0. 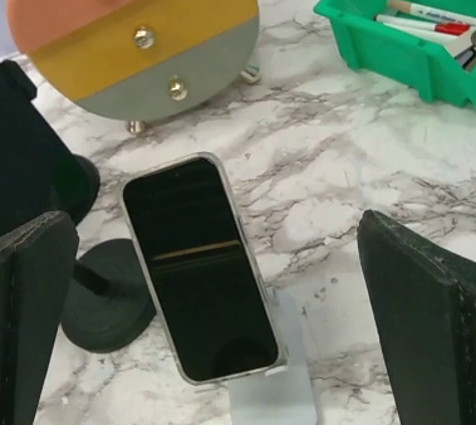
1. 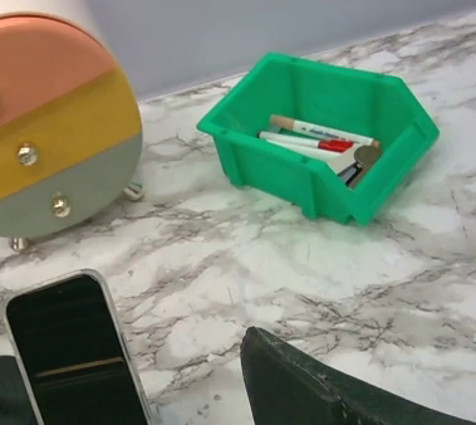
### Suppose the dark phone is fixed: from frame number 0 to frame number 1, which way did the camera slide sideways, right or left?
right

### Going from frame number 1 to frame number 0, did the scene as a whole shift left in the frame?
no

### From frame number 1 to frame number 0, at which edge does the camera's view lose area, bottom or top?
top

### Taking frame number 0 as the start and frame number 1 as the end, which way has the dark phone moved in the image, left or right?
left

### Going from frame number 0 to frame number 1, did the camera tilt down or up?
up

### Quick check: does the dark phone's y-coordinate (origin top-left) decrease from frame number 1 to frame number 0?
yes

